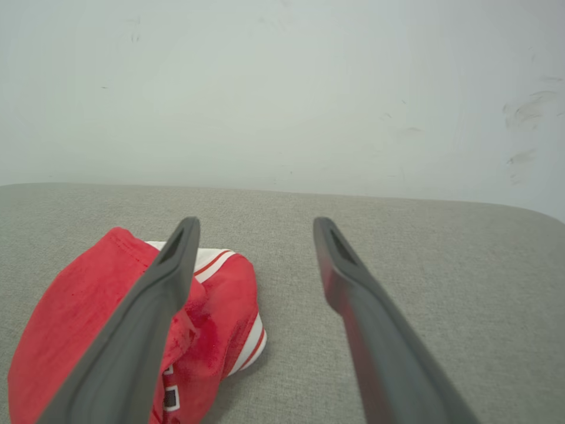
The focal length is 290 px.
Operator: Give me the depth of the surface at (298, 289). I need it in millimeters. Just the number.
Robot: 298
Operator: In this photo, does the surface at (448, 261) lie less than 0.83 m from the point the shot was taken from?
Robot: yes
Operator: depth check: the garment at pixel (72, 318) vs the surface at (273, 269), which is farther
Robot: surface at (273, 269)
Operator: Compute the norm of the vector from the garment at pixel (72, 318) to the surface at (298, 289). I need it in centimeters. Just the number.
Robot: 19.8
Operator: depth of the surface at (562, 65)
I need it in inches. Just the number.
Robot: 19.5
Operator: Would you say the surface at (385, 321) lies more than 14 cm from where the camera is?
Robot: no
